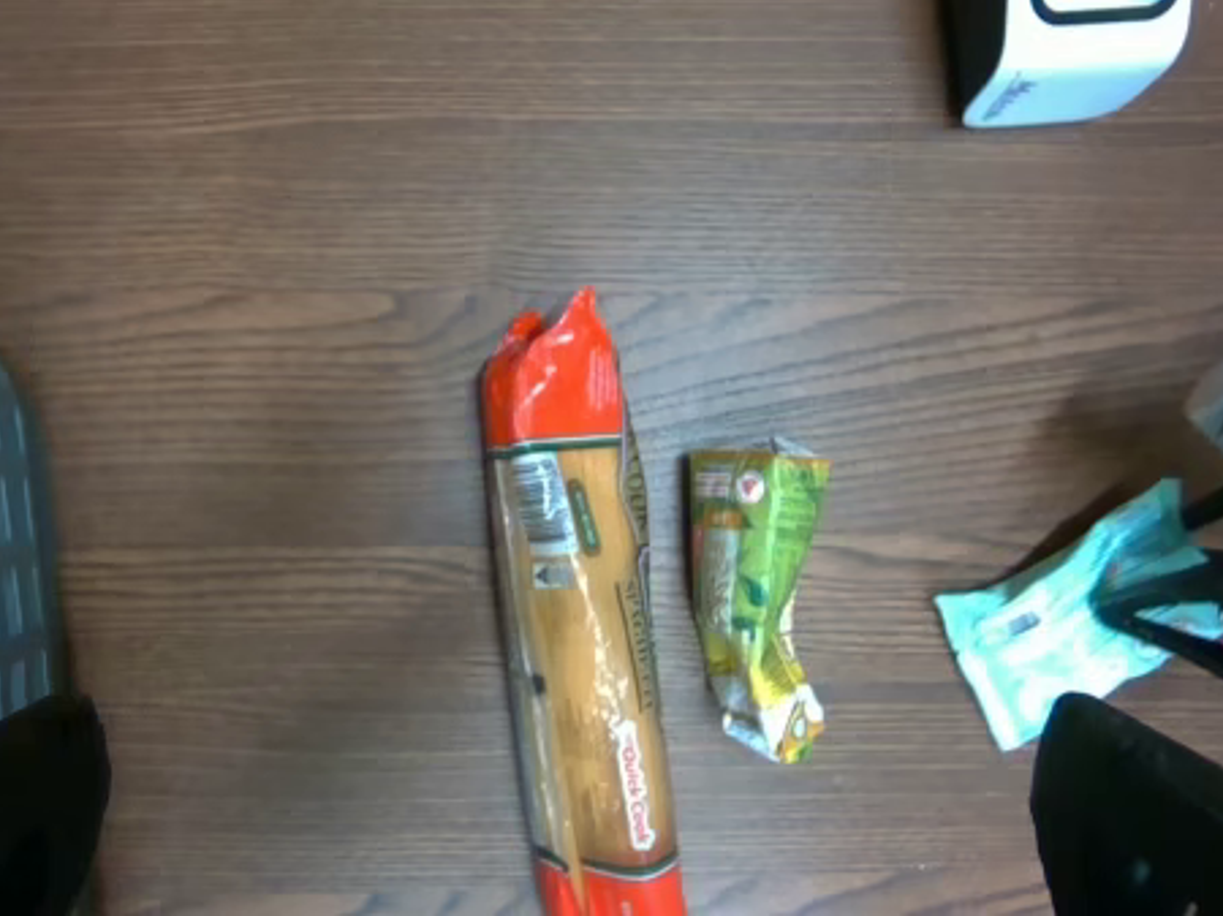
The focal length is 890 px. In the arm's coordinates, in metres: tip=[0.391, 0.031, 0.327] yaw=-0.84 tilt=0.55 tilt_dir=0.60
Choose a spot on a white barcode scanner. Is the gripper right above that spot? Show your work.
White barcode scanner: at (1069, 4)
Where the gripper would land: (502, 566)
Offset right in the picture ≈ 0.250 m
Offset up in the picture ≈ 0.255 m
Picture right, in the arm's axes = (cos(yaw), sin(yaw)) = (cos(-0.84), sin(-0.84)) = (0.667, -0.745)
Picture up, in the arm's axes = (-sin(yaw), cos(yaw)) = (0.745, 0.667)
Move = offset right × picture right + offset up × picture up = 0.250 × (0.667, -0.745) + 0.255 × (0.745, 0.667) = (0.357, -0.016) m
Target = tip + move = (0.391, 0.031) + (0.357, -0.016) = (0.748, 0.015) m
Distance to move = √(0.357² + (-0.016)²) = 0.357 m
Lined up (within 0.02 m)? 0.357 ≥ 0.02, so no
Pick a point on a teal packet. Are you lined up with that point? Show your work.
Teal packet: at (1031, 642)
Where the gripper would land: (502, 566)
Offset right in the picture ≈ 0.254 m
Offset up in the picture ≈ -0.036 m
Picture right, in the arm's axes = (cos(yaw), sin(yaw)) = (cos(-0.84), sin(-0.84)) = (0.667, -0.745)
Picture up, in the arm's axes = (-sin(yaw), cos(yaw)) = (0.745, 0.667)
Move = offset right × picture right + offset up × picture up = 0.254 × (0.667, -0.745) + (-0.036) × (0.745, 0.667) = (0.143, -0.213) m
Target = tip + move = (0.391, 0.031) + (0.143, -0.213) = (0.534, -0.182) m
Distance to move = √(0.143² + (-0.213)²) = 0.257 m
Lined up (within 0.02 m)? 0.257 ≥ 0.02, so no
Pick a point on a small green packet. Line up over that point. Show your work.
Small green packet: at (759, 485)
Where the gripper would land: (502, 566)
Offset right in the picture ≈ 0.108 m
Offset up in the picture ≈ 0.037 m
Picture right, in the arm's axes = (cos(yaw), sin(yaw)) = (cos(-0.84), sin(-0.84)) = (0.667, -0.745)
Picture up, in the arm's axes = (-sin(yaw), cos(yaw)) = (0.745, 0.667)
Move = offset right × picture right + offset up × picture up = 0.108 × (0.667, -0.745) + 0.037 × (0.745, 0.667) = (0.100, -0.056) m
Target = tip + move = (0.391, 0.031) + (0.100, -0.056) = (0.491, -0.025) m
Distance to move = √(0.100² + (-0.056)²) = 0.115 m
Lined up before moving (within 0.02 m)? 0.115 ≥ 0.02, so no
